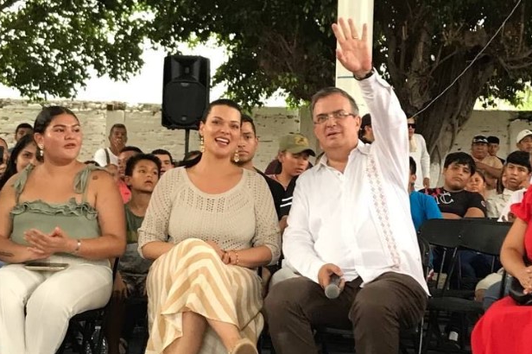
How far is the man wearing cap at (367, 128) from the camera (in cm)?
684.0
